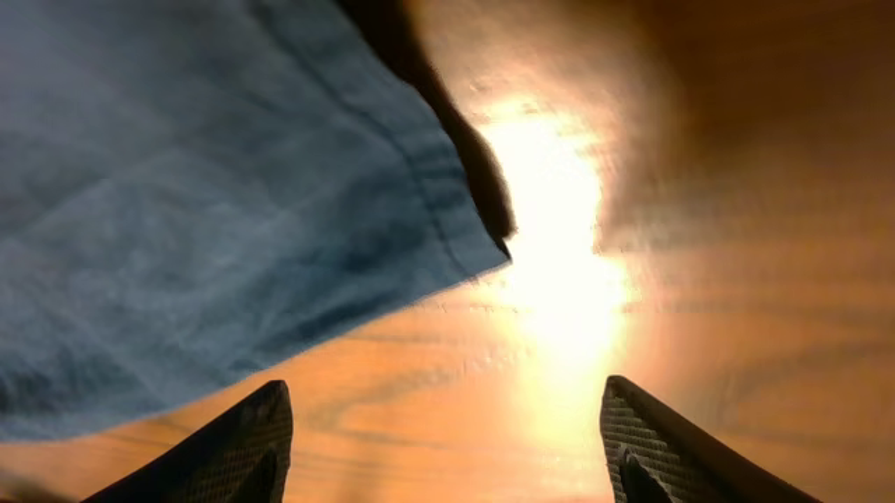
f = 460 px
* **fingertip-to-blue cloth at (238, 210) lateral offset:** Left: 2 in
* **the blue cloth at (238, 210) z-depth:** 5 in
